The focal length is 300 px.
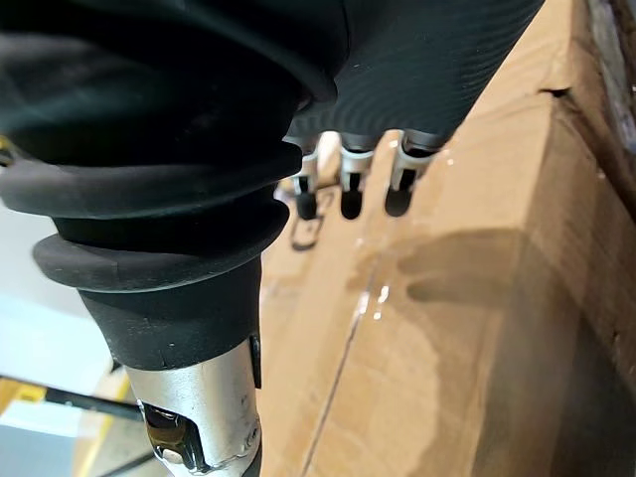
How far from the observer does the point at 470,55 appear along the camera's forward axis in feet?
0.227

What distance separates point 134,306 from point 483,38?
0.315 feet

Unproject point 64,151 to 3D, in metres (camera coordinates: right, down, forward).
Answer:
(-0.042, -0.017, 0.052)

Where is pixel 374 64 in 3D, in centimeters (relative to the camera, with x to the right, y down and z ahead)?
(1.5, -4.4, 7.1)

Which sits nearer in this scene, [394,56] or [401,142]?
[394,56]

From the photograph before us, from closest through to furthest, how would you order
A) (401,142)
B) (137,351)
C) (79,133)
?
1. (79,133)
2. (137,351)
3. (401,142)

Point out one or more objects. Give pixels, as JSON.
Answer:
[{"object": "cardboard box", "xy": [476, 299]}]

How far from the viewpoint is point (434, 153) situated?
12.0 cm

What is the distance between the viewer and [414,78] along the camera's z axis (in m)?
0.076

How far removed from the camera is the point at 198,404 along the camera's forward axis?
0.259 feet

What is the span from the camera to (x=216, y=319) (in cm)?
7.1

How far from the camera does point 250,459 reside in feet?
0.324

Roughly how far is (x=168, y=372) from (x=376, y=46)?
8.9 centimetres

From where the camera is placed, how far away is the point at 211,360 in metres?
0.075

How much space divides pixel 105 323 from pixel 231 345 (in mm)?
30

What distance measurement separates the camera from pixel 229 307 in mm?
72

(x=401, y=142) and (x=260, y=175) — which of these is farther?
(x=401, y=142)
